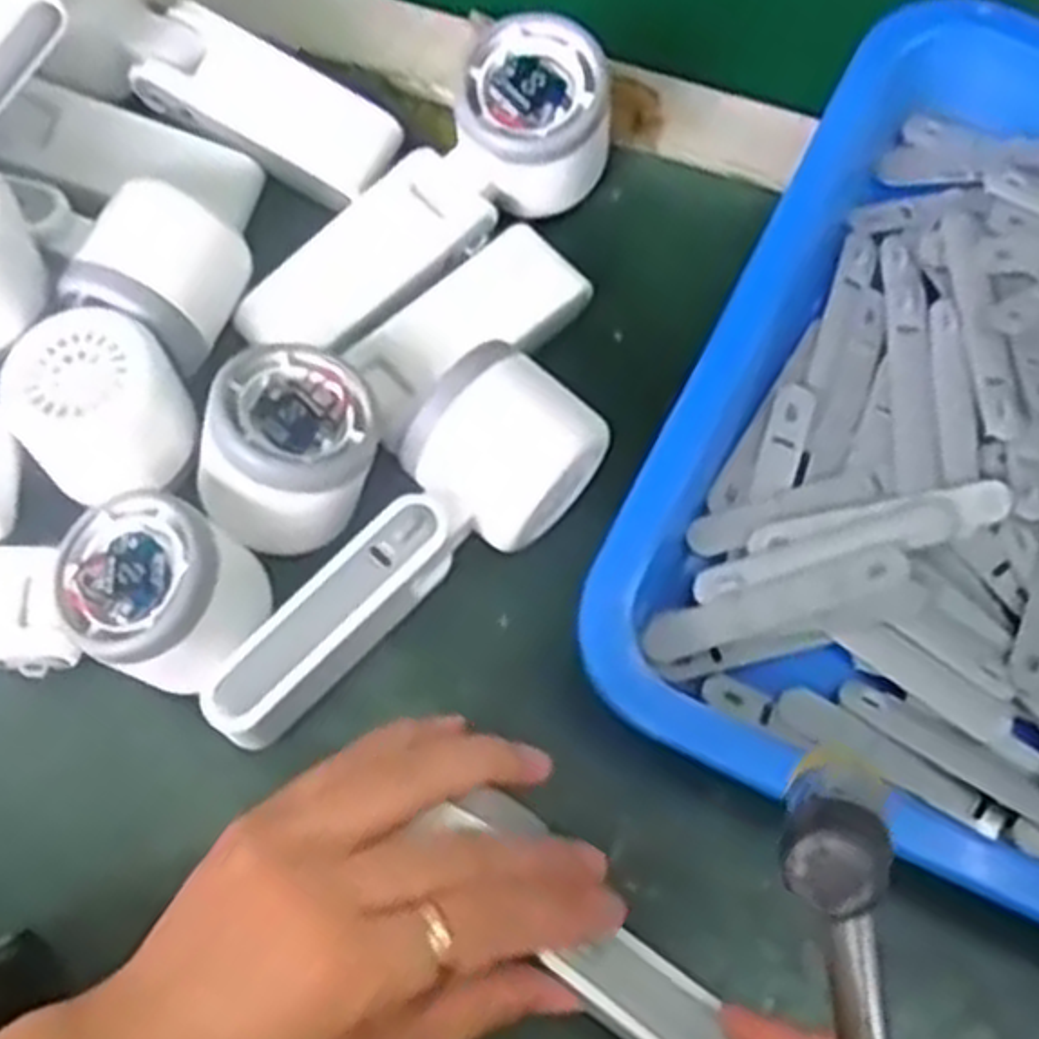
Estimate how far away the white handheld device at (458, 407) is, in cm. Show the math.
Edges: (410, 302), (567, 512)
True span ~ 9.5 cm
Span in the image = sqrt((567 - 410)**2 + (512 - 302)**2) = 262 px
Focal length ~ 1240 px
Depth = focal length * true span / span in the image = 1240 * 9.5 / 262 = 45.0 cm
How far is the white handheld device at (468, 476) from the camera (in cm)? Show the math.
Edges: (550, 373), (249, 750)
True span ~ 16.5 cm
Span in the image = sqrt((550 - 249)**2 + (750 - 373)**2) = 482 px
Depth = focal length * true span / span in the image = 1240 * 16.5 / 482 = 42.4 cm
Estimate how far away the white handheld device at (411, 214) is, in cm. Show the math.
Edges: (587, 30), (308, 347)
True span ~ 16.3 cm
Span in the image = sqrt((587 - 308)**2 + (347 - 30)**2) = 422 px
Depth = focal length * true span / span in the image = 1240 * 16.3 / 422 = 47.9 cm
